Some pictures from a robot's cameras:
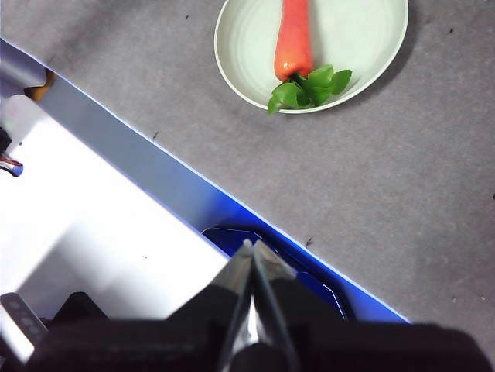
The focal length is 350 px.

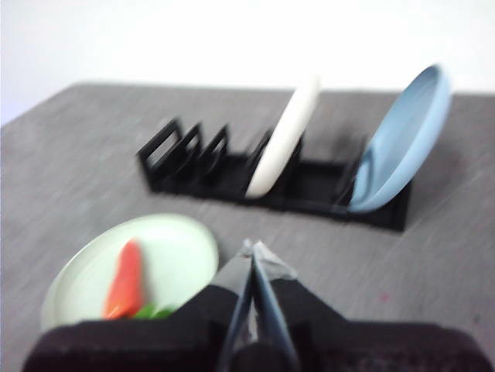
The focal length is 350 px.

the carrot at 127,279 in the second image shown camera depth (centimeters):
40.7
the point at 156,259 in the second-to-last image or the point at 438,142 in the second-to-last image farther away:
point at 156,259 in the second-to-last image
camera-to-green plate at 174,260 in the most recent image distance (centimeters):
46.4
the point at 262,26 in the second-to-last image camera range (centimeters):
40.5
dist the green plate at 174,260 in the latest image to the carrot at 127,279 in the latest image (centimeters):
7.1
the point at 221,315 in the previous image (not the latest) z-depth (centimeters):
8.1
